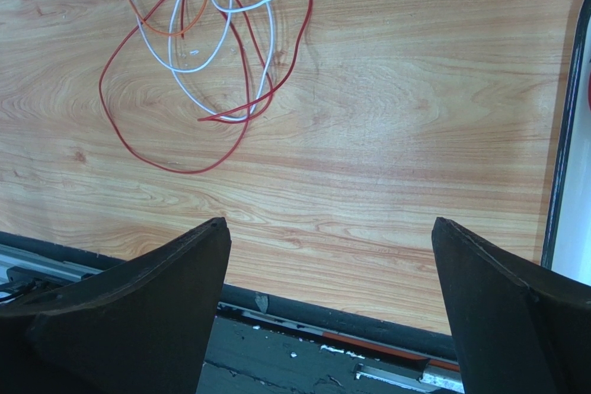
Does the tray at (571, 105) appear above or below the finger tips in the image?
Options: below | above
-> above
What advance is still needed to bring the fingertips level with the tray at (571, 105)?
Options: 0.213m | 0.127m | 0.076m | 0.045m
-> 0.076m
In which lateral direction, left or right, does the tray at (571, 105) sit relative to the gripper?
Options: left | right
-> right
